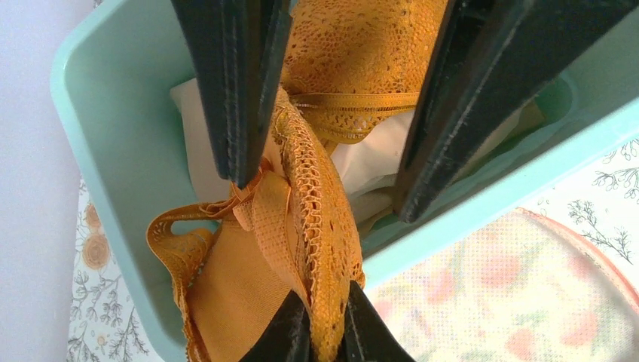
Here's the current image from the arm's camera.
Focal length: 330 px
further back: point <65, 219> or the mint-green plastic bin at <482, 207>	point <65, 219>
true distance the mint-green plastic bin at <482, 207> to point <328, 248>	3.0 in
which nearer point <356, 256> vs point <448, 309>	point <356, 256>
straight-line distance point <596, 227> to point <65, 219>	20.3 in
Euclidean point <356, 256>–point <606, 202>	9.5 in
